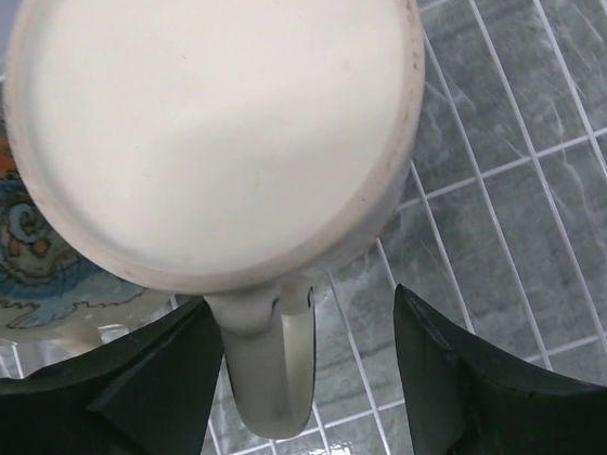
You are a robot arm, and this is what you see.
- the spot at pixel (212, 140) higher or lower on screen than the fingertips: Higher.
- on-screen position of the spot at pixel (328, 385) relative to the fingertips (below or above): Below.
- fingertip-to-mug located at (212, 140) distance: 72 mm.
